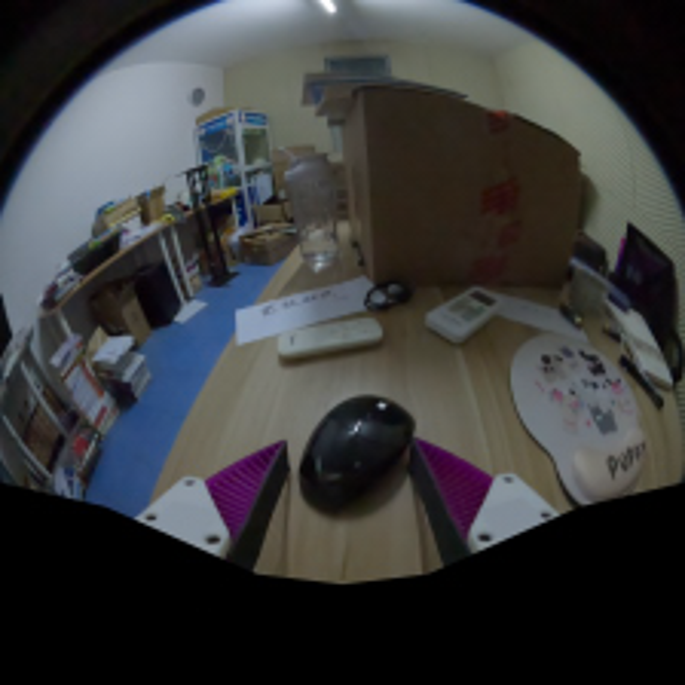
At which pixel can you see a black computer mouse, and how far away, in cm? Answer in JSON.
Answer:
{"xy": [359, 451], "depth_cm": 16.4}

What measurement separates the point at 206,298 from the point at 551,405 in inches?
93.78

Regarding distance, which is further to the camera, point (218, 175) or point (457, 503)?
point (218, 175)

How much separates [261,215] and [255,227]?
0.16 meters

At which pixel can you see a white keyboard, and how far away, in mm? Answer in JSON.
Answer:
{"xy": [331, 340], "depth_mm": 299}

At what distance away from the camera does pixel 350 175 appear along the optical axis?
50.3 centimetres

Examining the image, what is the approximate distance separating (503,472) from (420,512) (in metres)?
0.08

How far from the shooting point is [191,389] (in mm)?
1257

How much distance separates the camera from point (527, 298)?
37.2 cm

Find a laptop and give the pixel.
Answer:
[646,282]

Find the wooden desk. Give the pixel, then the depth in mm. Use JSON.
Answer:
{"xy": [399, 374], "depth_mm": 268}

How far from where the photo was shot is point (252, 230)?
268.0 cm

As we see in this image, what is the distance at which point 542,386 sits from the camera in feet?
0.74

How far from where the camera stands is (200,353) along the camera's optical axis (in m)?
1.50

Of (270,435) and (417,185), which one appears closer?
(270,435)

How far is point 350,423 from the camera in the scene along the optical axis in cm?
17.7

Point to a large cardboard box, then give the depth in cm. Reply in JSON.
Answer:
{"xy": [444, 185], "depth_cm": 30.2}

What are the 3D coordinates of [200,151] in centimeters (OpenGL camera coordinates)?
(-181.2, 241.6, -234.1)

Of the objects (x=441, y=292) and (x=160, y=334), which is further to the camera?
(x=160, y=334)

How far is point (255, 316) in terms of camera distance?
38.0 cm

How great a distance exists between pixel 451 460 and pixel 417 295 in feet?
1.00

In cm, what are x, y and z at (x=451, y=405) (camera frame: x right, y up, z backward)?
(10.0, -5.9, -23.0)
